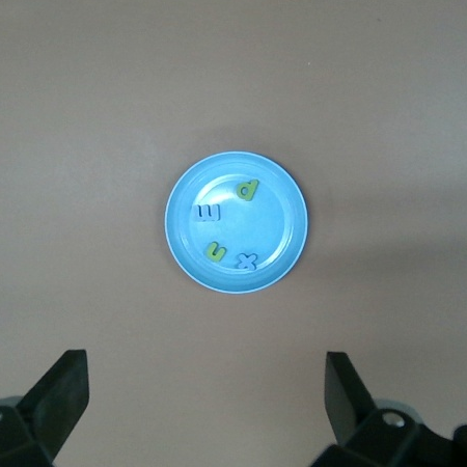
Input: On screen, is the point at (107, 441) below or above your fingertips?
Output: In the image, the point at (107, 441) is below the fingertips.
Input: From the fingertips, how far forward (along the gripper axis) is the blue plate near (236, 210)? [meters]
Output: It's 0.423 meters.
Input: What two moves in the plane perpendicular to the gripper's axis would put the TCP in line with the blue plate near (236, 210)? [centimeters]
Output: It's 1.6 centimeters to the right and 4.3 centimeters up in the gripper's frame.
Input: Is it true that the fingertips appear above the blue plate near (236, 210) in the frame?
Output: No.
